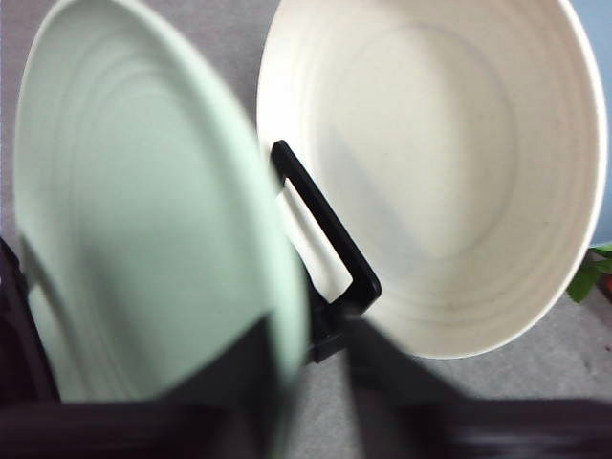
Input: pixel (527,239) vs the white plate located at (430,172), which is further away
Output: the white plate located at (430,172)
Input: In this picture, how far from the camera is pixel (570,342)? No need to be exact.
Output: 12 inches
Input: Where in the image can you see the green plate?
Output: (144,240)
